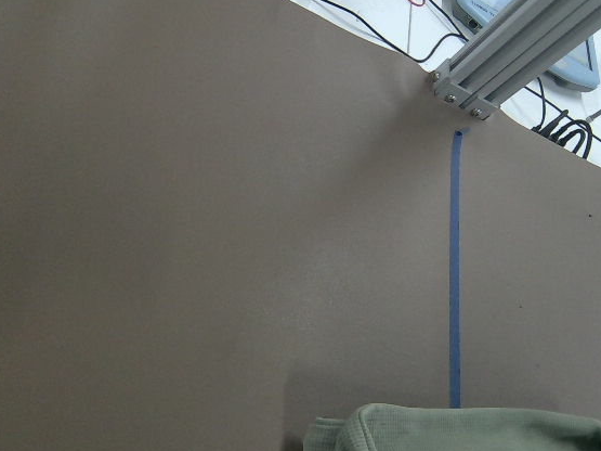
| lens-to-surface at (496, 296) distance | 0.422 meters. |
| range to the surface at (409, 215) | 0.414 meters. |
| the surface at (38, 324) camera range | 0.267 meters. |
| the surface at (574, 428) observed depth | 0.386 meters. |
| the surface at (198, 158) vs the surface at (534, 146) nearer camera | The surface at (198, 158). |
| distance camera to the surface at (294, 409) | 0.309 meters. |
| spatial distance the surface at (409, 215) to the surface at (198, 158) | 0.177 meters. |
